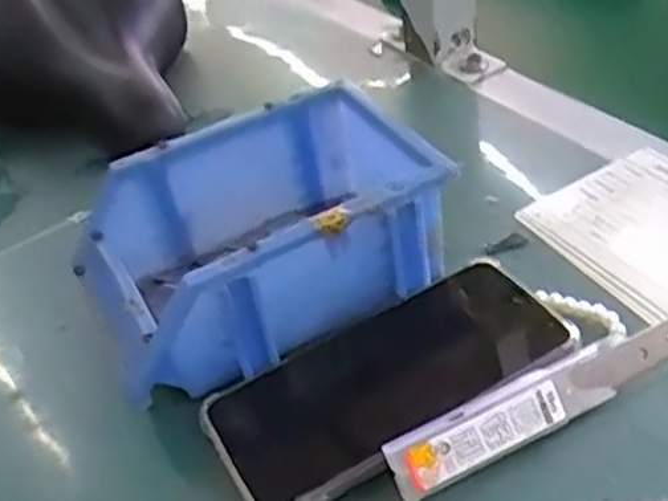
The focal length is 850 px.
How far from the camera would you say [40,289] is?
1.673ft

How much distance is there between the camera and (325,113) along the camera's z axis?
49.5cm

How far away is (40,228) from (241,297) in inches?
9.22

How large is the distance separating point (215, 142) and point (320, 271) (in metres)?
0.113

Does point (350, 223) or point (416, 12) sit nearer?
point (350, 223)

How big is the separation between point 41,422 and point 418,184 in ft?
0.718

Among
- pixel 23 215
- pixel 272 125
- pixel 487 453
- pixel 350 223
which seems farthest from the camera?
pixel 23 215

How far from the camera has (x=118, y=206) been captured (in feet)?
1.499

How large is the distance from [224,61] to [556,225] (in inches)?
17.65

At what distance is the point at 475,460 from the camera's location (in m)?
0.358

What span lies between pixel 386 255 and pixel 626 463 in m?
0.145

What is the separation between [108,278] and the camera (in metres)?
0.435

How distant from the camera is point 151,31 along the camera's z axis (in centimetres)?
70.3

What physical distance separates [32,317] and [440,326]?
0.237m

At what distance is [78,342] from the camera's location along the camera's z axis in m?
0.462

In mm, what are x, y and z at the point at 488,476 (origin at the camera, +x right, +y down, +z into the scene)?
(65, 96, 359)

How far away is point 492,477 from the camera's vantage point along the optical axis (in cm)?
35.9

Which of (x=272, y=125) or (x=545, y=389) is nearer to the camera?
(x=545, y=389)

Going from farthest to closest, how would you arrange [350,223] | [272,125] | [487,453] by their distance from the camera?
[272,125]
[350,223]
[487,453]

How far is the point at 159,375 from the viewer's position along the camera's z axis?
394mm

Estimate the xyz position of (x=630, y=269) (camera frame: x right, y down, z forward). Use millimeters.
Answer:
(158, 10, 451)

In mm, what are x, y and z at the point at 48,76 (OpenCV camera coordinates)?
(-219, -134, 657)

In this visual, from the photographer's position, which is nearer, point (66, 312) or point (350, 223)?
point (350, 223)
